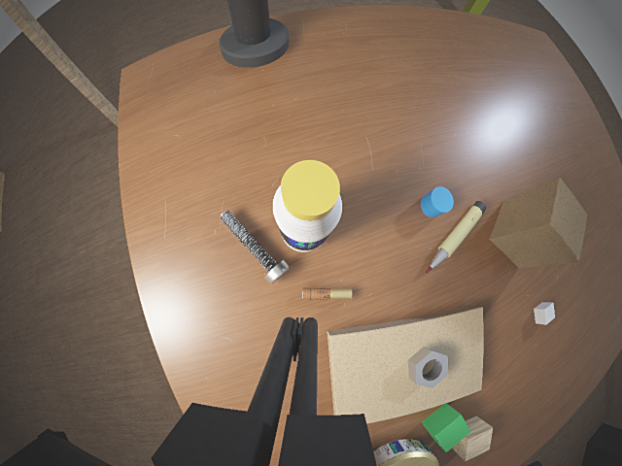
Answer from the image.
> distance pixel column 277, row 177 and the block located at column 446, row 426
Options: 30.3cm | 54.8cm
30.3cm
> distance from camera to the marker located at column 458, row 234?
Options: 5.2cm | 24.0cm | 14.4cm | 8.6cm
24.0cm
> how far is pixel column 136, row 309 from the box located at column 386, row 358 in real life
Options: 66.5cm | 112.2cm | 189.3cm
112.2cm
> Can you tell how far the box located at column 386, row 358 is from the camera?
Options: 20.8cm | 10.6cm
20.8cm
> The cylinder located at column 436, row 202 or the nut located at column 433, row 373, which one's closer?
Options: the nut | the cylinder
the nut
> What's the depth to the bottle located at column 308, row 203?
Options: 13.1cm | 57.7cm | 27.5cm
13.1cm
